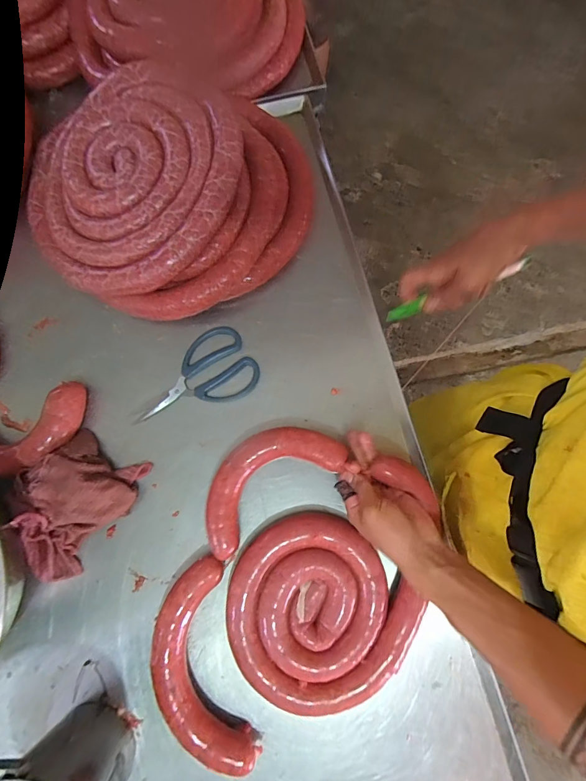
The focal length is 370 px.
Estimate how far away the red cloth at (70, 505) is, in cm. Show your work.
Opposite edges: (144, 461), (48, 583)
Real span ≈ 19.9 cm
Span in pixels = √((144 − 48)² + (583 − 461)²) = 155 px
Distance from the camera = focal length × real span ÷ span in pixels = 370 × 19.9 ÷ 155 = 47.5 cm
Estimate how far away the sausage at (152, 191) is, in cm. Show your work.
Opposite edges: (28, 191), (313, 191)
Real span ≈ 40.6 cm
Span in pixels = 313 − 28 = 285 px
Distance from the camera = focal length × real span ÷ span in pixels = 370 × 40.6 ÷ 285 = 52.7 cm
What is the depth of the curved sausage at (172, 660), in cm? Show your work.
Opposite edges: (193, 562), (239, 778)
Real span ≈ 26.9 cm
Span in pixels = √((239 − 193)² + (778 − 562)²) = 221 px
Distance from the camera = focal length × real span ÷ span in pixels = 370 × 26.9 ÷ 221 = 45.0 cm
